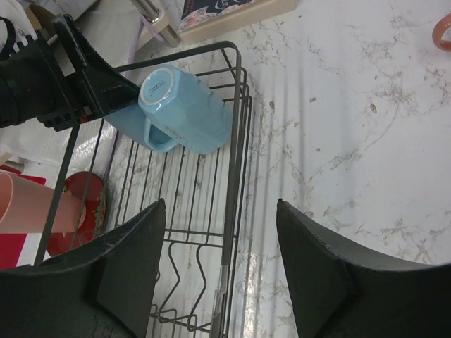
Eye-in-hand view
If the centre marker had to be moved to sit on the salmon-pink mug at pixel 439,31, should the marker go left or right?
Right

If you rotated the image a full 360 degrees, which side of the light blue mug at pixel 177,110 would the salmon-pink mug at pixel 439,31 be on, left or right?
Right

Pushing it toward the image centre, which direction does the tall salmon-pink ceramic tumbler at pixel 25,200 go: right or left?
Right

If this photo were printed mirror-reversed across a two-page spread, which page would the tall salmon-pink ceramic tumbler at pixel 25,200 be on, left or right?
Right

